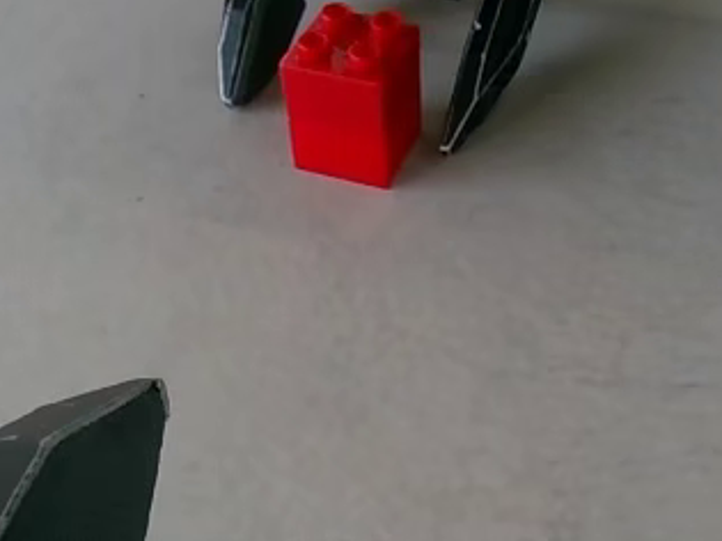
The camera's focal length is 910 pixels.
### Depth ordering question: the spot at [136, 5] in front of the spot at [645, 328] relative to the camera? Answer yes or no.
No.

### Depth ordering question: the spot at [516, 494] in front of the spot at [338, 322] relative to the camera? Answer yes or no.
Yes.

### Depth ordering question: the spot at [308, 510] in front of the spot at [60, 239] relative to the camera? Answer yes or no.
Yes.

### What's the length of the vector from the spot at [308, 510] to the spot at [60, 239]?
The straight-line distance between the spot at [308, 510] and the spot at [60, 239] is 0.12 m.

